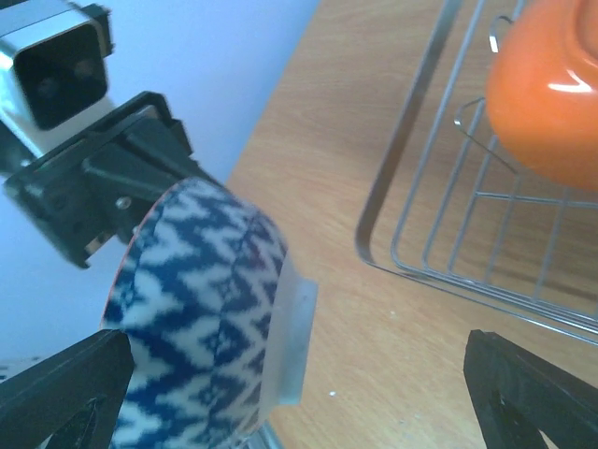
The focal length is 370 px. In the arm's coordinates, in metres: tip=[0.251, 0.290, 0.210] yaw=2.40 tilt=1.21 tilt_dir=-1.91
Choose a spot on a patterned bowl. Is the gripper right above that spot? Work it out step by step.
Patterned bowl: pixel (210, 301)
Where the gripper would land: (549, 416)
Gap right in the picture ~ -0.021 m
Gap up in the picture ~ 0.015 m
Picture right, in the arm's axes = (cos(yaw), sin(yaw)) = (cos(2.40), sin(2.40)) = (-0.737, 0.675)
Picture up, in the arm's axes = (-sin(yaw), cos(yaw)) = (-0.675, -0.737)
Move = gap right * picture right + gap up * picture up = -0.021 * (-0.737, 0.675) + 0.015 * (-0.675, -0.737) = (0.005, -0.025) m
New position = tip + move = (0.251, 0.290) + (0.005, -0.025) = (0.256, 0.265) m
Length of the move = sqrt(0.005**2 + (-0.025)**2) = 0.025 m
Lined up (within 0.02 m)? 0.025 >= 0.02, so no
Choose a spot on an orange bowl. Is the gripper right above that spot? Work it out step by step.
Orange bowl: pixel (543, 79)
Where the gripper would land: (549, 416)
Gap right in the picture ~ 0.074 m
Gap up in the picture ~ 0.122 m
Picture right, in the arm's axes = (cos(yaw), sin(yaw)) = (cos(2.40), sin(2.40)) = (-0.737, 0.675)
Picture up, in the arm's axes = (-sin(yaw), cos(yaw)) = (-0.675, -0.737)
Move = gap right * picture right + gap up * picture up = 0.074 * (-0.737, 0.675) + 0.122 * (-0.675, -0.737) = (-0.137, -0.040) m
New position = tip + move = (0.251, 0.290) + (-0.137, -0.040) = (0.114, 0.250) m
Length of the move = sqrt((-0.137)**2 + (-0.040)**2) = 0.143 m
Lined up (within 0.02 m)? 0.143 >= 0.02, so no
